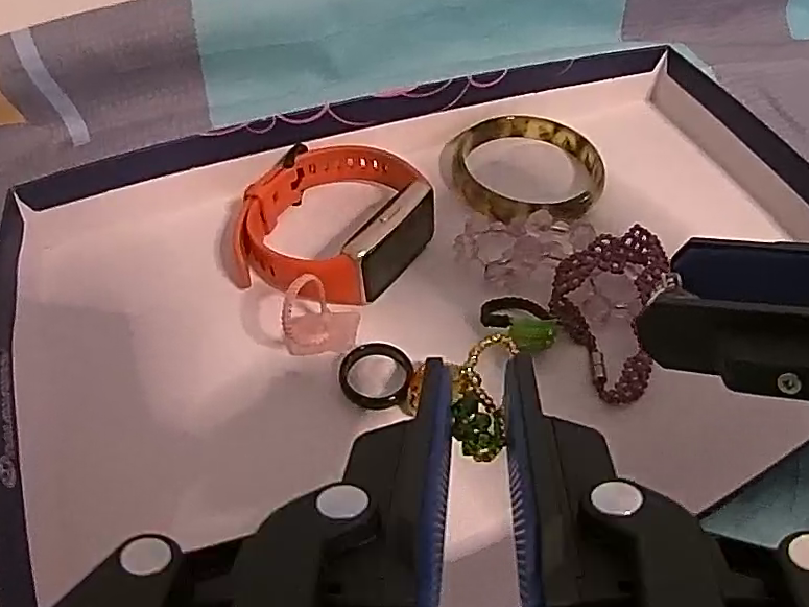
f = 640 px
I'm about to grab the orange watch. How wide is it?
Approximately 67 millimetres.
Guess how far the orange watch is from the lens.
Approximately 201 millimetres.
